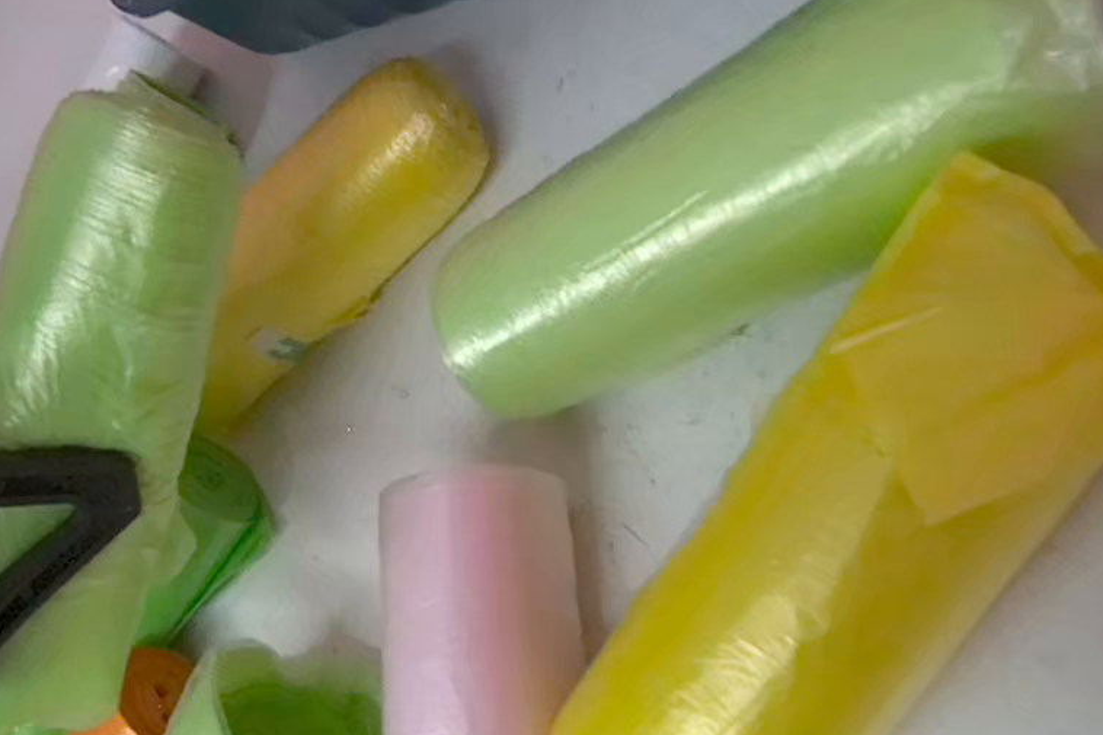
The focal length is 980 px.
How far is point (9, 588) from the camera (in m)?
0.222
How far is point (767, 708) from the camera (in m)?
0.183
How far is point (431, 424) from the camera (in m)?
0.308
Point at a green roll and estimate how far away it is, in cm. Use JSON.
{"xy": [751, 192], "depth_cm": 21.2}
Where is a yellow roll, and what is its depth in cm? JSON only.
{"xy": [1003, 357], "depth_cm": 16.6}
